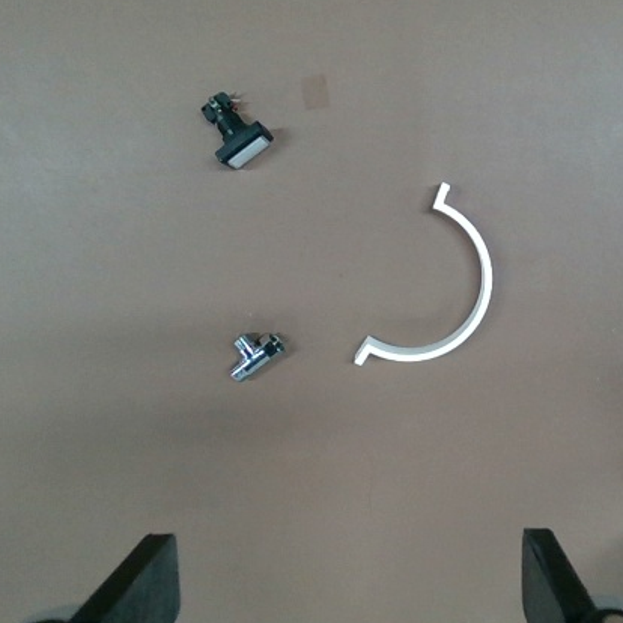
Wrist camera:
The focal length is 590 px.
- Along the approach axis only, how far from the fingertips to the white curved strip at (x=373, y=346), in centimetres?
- 41.9 cm.
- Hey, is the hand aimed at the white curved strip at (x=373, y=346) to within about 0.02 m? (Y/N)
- Y.
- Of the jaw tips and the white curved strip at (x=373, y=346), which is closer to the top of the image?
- The white curved strip at (x=373, y=346).
